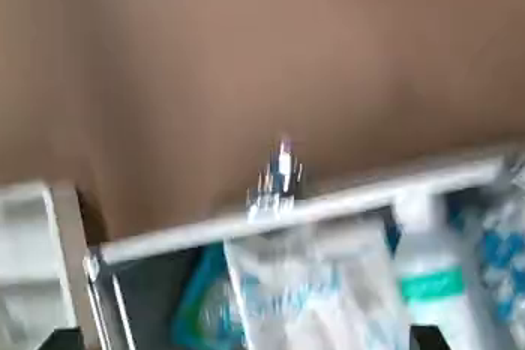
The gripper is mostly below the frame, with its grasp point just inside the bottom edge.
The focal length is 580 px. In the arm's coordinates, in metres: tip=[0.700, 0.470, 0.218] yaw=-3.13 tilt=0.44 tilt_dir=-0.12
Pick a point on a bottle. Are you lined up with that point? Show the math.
Bottle: at (437, 277)
Going straight down, the gripper lands at: (408, 212)
Gap right in the picture ≈ 0.019 m
Gap up in the picture ≈ -0.030 m
Picture right, in the arm's axes = (cos(yaw), sin(yaw)) = (cos(-3.13), sin(-3.13)) = (-1.000, -0.012)
Picture up, in the arm's axes = (-sin(yaw), cos(yaw)) = (0.012, -1.000)
Move = gap right × picture right + gap up × picture up = 0.019 × (-1.000, -0.012) + (-0.030) × (0.012, -1.000) = (-0.019, 0.030) m
Target = tip + move = (0.700, 0.470) + (-0.019, 0.030) = (0.681, 0.500) m
Distance to move = √((-0.019)² + 0.030²) = 0.036 m
Lined up (within 0.02 m)? 0.036 ≥ 0.02, so no
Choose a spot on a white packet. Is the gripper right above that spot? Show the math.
White packet: at (317, 293)
Going straight down, the gripper lands at: (408, 212)
Gap right in the picture ≈ -0.041 m
Gap up in the picture ≈ -0.043 m
Picture right, in the arm's axes = (cos(yaw), sin(yaw)) = (cos(-3.13), sin(-3.13)) = (-1.000, -0.012)
Picture up, in the arm's axes = (-sin(yaw), cos(yaw)) = (0.012, -1.000)
Move = gap right × picture right + gap up × picture up = -0.041 × (-1.000, -0.012) + (-0.043) × (0.012, -1.000) = (0.040, 0.043) m
Target = tip + move = (0.700, 0.470) + (0.040, 0.043) = (0.740, 0.513) m
Distance to move = √(0.040² + 0.043²) = 0.059 m
Lined up (within 0.02 m)? 0.059 ≥ 0.02, so no
